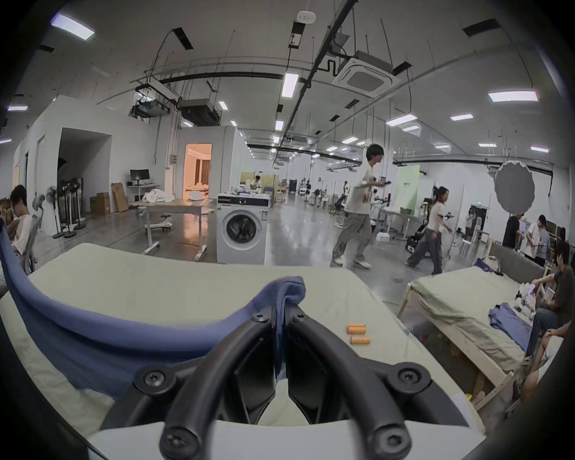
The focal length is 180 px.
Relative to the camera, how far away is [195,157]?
6196 millimetres

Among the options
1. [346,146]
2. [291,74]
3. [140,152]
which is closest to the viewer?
[291,74]

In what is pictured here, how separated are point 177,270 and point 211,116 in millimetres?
6344

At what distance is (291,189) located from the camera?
7984 mm

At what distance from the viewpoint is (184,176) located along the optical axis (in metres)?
6.073

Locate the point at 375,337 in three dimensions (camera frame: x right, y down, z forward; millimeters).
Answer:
(321, 389, 512)

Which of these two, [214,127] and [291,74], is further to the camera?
[214,127]

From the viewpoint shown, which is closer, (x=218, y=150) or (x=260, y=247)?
(x=260, y=247)

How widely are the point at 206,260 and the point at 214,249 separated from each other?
0.392 m

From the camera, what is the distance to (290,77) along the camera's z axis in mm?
2866

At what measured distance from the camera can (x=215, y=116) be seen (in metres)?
5.228

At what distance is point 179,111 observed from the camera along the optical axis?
494.4 centimetres

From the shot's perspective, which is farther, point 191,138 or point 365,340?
point 191,138

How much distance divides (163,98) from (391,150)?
29.618ft

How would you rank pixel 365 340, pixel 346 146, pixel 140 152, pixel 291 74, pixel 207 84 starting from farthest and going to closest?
pixel 346 146
pixel 207 84
pixel 140 152
pixel 291 74
pixel 365 340

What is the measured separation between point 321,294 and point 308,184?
731.6 centimetres

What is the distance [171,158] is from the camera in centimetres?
541.1

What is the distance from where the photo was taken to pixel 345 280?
3.010 feet

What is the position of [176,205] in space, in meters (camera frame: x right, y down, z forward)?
(-1.240, -0.275, 1.705)

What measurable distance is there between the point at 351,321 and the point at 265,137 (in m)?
9.271

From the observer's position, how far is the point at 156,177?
5.151 metres

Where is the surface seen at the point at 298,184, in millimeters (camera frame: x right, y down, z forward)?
(520, -2076, 7876)

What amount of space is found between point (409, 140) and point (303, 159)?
6.565 metres
